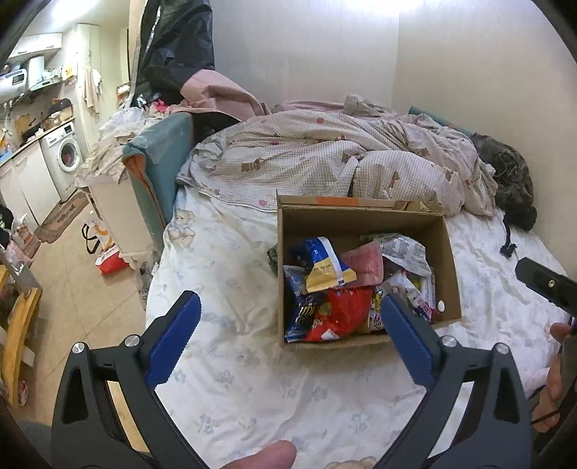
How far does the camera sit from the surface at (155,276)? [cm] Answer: 41.1 centimetres
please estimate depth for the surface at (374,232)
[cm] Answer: 37.5 centimetres
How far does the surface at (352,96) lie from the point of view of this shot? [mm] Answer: 1178 millimetres
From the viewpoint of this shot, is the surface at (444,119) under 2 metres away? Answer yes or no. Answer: yes
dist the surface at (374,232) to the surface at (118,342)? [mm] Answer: 1015 millimetres
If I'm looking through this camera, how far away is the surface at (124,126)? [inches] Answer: 22.3 inches
